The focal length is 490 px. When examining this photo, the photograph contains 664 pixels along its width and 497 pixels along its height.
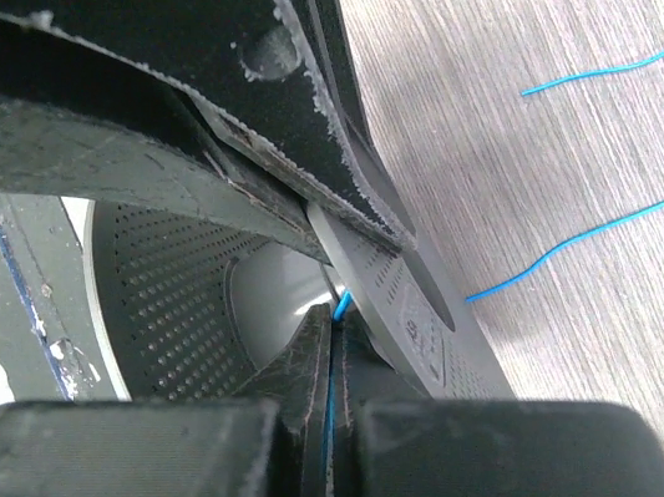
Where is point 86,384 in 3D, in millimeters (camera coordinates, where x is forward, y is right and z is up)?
(355, -179, -99)

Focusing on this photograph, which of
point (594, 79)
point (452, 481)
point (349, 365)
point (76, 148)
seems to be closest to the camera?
point (452, 481)

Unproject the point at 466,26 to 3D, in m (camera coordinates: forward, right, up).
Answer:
(0.271, 0.075, 0.123)

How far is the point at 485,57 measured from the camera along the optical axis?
0.270 m

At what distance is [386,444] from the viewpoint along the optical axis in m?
0.033

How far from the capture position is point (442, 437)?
0.107 feet

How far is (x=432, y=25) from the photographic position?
0.275m

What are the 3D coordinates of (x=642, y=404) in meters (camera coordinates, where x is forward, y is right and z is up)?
(0.268, 0.176, -0.088)

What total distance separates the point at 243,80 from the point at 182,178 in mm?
21

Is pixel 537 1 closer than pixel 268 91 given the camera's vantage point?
No

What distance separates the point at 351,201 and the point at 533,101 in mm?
209

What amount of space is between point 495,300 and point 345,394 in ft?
0.725

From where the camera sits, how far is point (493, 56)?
26.9 cm

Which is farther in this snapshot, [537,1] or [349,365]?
[537,1]

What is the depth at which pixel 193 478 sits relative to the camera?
0.102 feet

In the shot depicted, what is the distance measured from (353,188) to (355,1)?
0.227 metres

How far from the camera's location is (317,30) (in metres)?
0.097

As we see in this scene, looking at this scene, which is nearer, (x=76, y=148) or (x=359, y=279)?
(x=76, y=148)

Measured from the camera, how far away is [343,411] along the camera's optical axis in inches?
2.86

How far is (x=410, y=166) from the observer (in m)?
0.285

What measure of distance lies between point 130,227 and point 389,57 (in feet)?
0.635

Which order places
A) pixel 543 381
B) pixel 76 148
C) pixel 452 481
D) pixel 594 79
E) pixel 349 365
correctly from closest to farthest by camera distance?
pixel 452 481 < pixel 76 148 < pixel 349 365 < pixel 594 79 < pixel 543 381
